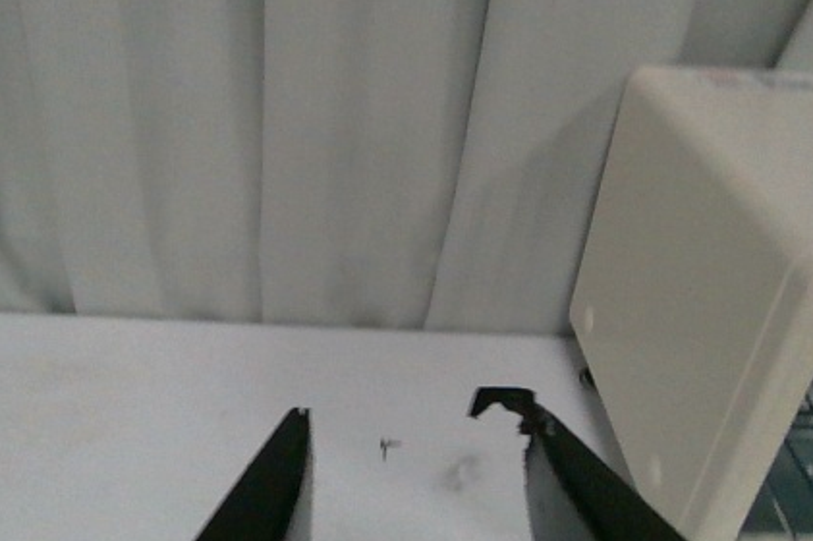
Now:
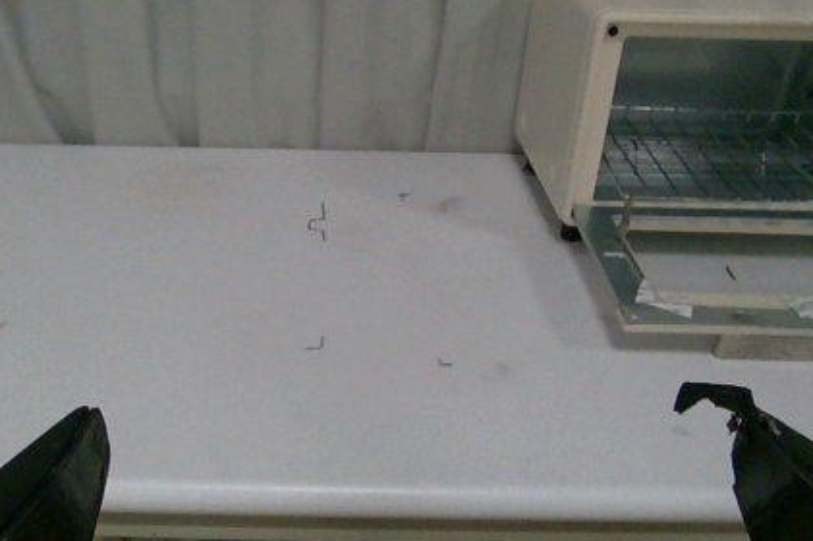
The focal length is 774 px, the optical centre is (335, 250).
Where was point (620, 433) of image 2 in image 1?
out of view
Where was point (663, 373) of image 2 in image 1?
hidden
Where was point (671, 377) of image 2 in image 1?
hidden
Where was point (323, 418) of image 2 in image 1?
hidden
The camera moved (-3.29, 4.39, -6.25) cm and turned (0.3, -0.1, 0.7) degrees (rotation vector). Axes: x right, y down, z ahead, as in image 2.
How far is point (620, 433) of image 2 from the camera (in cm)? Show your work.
Same point in image 1: out of view, so can't triangulate
Depth by eye: about 46.9 cm
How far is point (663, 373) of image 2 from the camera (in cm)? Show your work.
Same point in image 1: hidden, so can't triangulate
Depth by eye: about 51.9 cm
